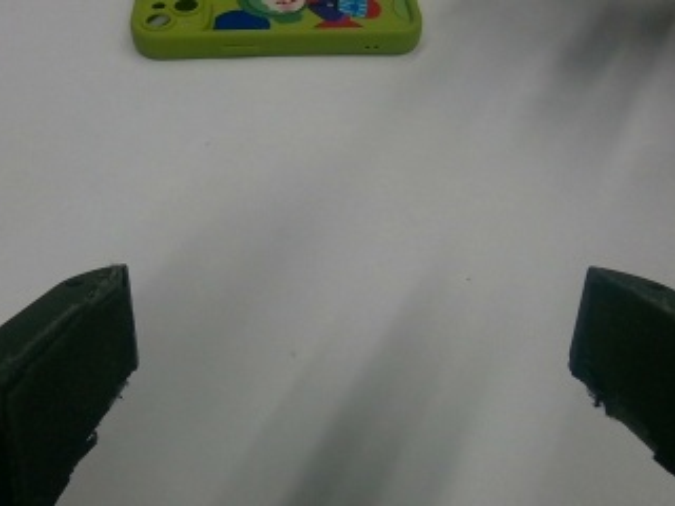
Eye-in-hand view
between pixel <517, 235> and pixel <332, 85> which is further from camera
[1] pixel <517, 235>
[2] pixel <332, 85>
Answer: [2] pixel <332, 85>
Say the depth of pixel <355, 176>.
[1] 0.42 m
[2] 0.93 m
[3] 0.19 m
[4] 0.09 m
Answer: [3] 0.19 m
Which is more close to camera, pixel <448, 277> or pixel <507, 47>?
[1] pixel <448, 277>
[2] pixel <507, 47>
Answer: [1] pixel <448, 277>
